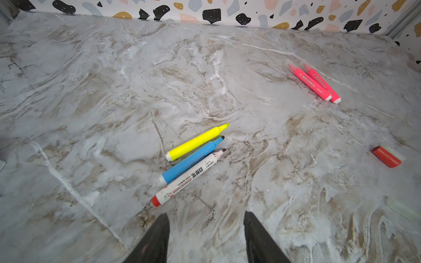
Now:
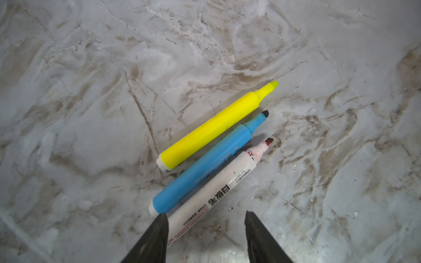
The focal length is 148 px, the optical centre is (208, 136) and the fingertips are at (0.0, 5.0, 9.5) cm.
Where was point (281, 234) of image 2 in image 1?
[229, 199]
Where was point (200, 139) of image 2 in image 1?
[188, 146]
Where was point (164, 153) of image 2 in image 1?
[170, 151]
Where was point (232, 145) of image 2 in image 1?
[205, 150]
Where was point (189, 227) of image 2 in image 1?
[180, 190]
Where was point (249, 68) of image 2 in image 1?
[216, 116]
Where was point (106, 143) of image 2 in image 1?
[136, 146]
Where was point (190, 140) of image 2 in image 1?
[183, 146]
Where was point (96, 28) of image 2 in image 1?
[137, 90]
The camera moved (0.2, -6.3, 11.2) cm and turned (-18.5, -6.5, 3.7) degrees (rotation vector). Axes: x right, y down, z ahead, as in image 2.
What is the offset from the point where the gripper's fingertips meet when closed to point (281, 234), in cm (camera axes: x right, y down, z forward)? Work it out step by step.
In image 1: (229, 199)
Lens distortion: small
Corrected for the turn = (229, 199) rotated by (18.5, 6.5, -3.7) degrees = (247, 147)
Disparity in y = 147 - 234 = -87 px
Pixels from centre = 147 - 136 = 11 px
Depth = (focal length * move down - pixels from centre * move ahead) / disparity = (148 * (-6.3) - 11 * 11.2) / (-87) = (-932.4 - 123.2) / (-87) = -1055.6 / (-87) = 12.1 cm
Right of the camera ~ 6.0 cm
Down from the camera ~ 7.4 cm
From the fingertips = (right, down, depth) - fingertips = (6.0, 7.4, 12.1) - (0.0, 5.0, 9.5) = (6.0, 2.4, 2.6) cm
Would closing now pinch that exact spot? no
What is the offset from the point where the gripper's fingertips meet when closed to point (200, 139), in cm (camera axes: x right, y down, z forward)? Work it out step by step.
In image 1: (188, 146)
Lens distortion: small
Corrected for the turn = (188, 146) rotated by (18.5, 6.5, -3.7) degrees = (204, 98)
Disparity in y = 98 - 139 = -41 px
Pixels from centre = 98 - 136 = -38 px
Depth = (focal length * move down - pixels from centre * move ahead) / disparity = (148 * (-6.3) - (-38) * 11.2) / (-41) = (-932.4 - (-425.6)) / (-41) = -506.8 / (-41) = 12.4 cm
Right of the camera = (x - centre x) * depth / focal length = (200 - 208) * 12.4 / 148 = -0.7 cm
Down from the camera = (y - centre y) * depth / focal length = (139 - 136) * 12.4 / 148 = 0.3 cm
From the fingertips = (right, down, depth) - fingertips = (-0.7, 0.3, 12.4) - (0.0, 5.0, 9.5) = (-0.7, -4.7, 2.9) cm
Would closing now pinch that exact spot? no
